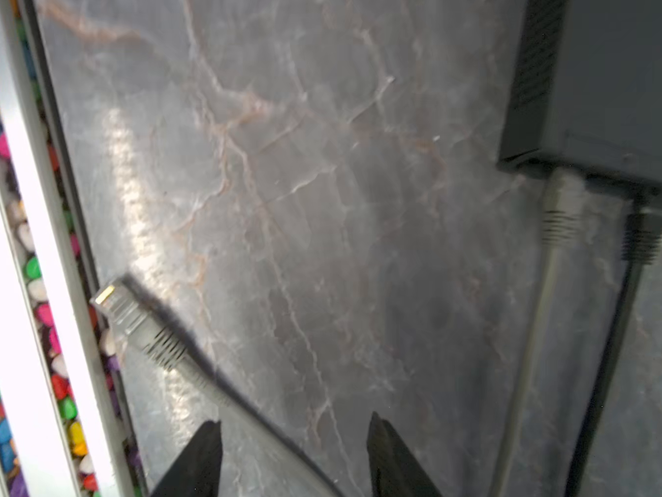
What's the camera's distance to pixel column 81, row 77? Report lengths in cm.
13.1 cm.

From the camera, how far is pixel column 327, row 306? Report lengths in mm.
159 mm.

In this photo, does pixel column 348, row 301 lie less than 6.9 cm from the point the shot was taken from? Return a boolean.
False

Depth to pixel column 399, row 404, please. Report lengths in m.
0.170 m.

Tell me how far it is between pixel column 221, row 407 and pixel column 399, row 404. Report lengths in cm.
8.7 cm.

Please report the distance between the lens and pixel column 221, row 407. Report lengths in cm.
15.1 cm.

